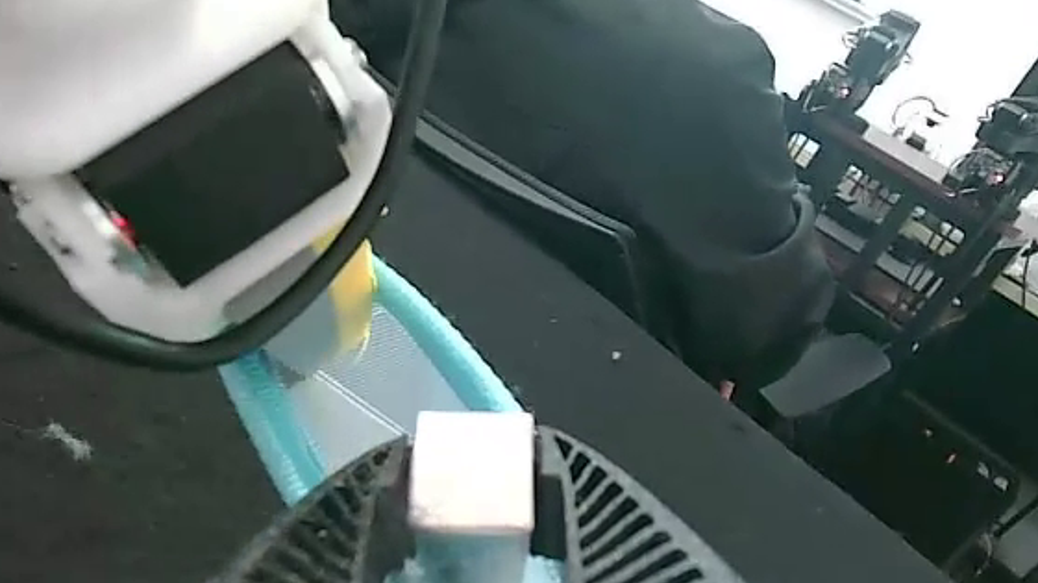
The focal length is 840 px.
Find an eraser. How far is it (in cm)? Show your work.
Position in the image: (470, 474)
Opposite edges: (407, 514), (535, 514)
Span in pixels = 535 − 407 = 128 px
Physical span ≈ 1.8 cm
Distance from the camera = focal length × physical span ÷ span in pixels = 840 × 1.8 ÷ 128 = 11.8 cm
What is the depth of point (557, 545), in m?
0.12
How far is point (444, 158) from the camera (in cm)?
54.8
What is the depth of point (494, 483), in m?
0.12
